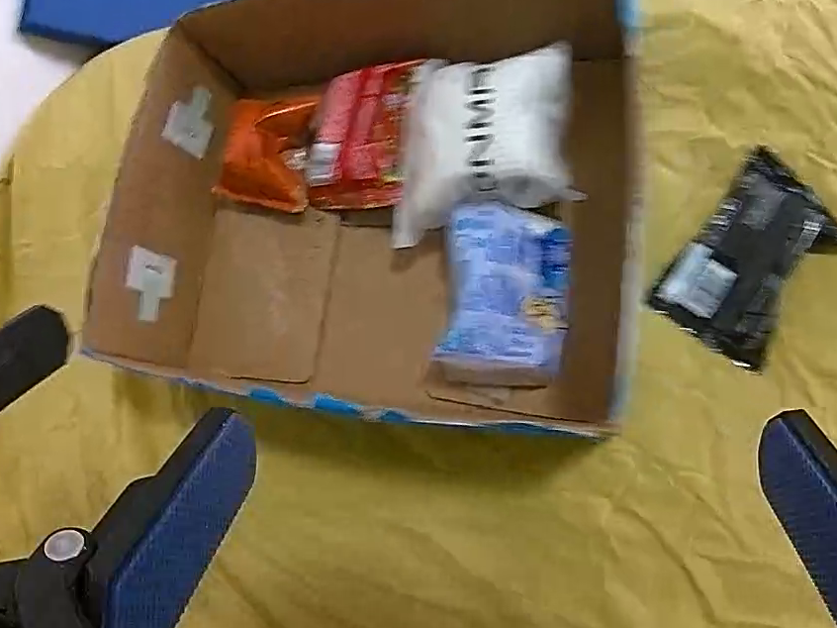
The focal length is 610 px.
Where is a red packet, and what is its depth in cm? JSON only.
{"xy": [362, 137], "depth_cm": 37.6}
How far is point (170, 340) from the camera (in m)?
0.39
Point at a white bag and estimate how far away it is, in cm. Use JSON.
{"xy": [491, 137], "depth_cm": 32.7}
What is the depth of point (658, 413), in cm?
33.0
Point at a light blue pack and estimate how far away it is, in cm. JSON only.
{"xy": [504, 295], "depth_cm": 32.0}
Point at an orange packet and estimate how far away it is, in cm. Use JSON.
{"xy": [257, 160], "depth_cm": 38.7}
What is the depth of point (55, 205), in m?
0.47
